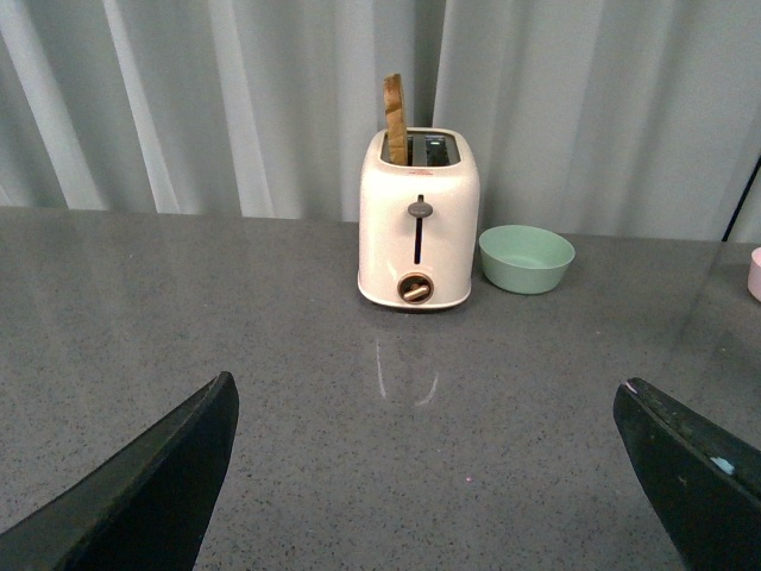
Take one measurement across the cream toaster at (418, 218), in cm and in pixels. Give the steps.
Real span ≈ 12.2 cm
Edge pixels: (359, 216), (476, 221)
Span in the image = √((476 − 359)² + (221 − 216)²) = 117 px
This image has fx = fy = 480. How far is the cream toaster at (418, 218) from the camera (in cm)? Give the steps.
Depth = focal length × real span ÷ span in the image = 480 × 12.2 ÷ 117 = 50.1 cm
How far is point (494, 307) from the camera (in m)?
0.574
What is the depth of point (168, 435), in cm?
7.7
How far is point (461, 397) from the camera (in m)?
0.442
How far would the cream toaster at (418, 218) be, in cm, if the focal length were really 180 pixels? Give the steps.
Depth = focal length × real span ÷ span in the image = 180 × 12.2 ÷ 117 = 18.8 cm
